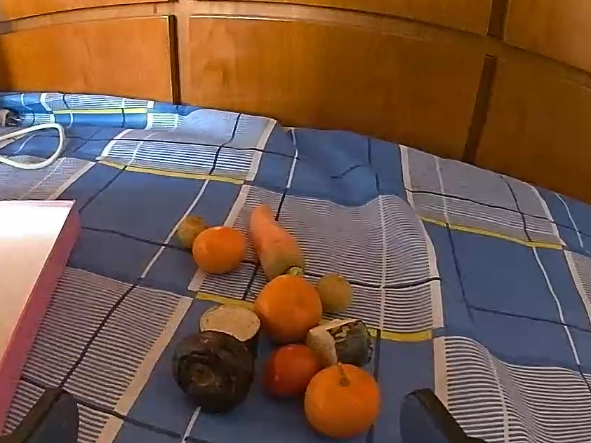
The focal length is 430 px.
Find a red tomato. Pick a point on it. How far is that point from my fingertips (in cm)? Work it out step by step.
Where the fingertips would meet: at (241, 386), depth ≈ 12.9 cm
Red tomato: at (291, 369), depth ≈ 22.2 cm
Ahead = object depth - fingertip depth = 22.2 - 12.9 = 9.3 cm
Right of the fingertips ≈ 2.7 cm
Down from the fingertips ≈ 1.7 cm
Total distance = √(ahead² + right² + down²) = √(9.3² + 2.7² + 1.7²) = 9.8 cm
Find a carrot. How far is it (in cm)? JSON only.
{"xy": [276, 238], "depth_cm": 30.8}
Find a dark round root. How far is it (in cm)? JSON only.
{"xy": [214, 371], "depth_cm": 21.2}
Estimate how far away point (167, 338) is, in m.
0.264
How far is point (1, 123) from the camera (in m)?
0.570
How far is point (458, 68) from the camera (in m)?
0.423
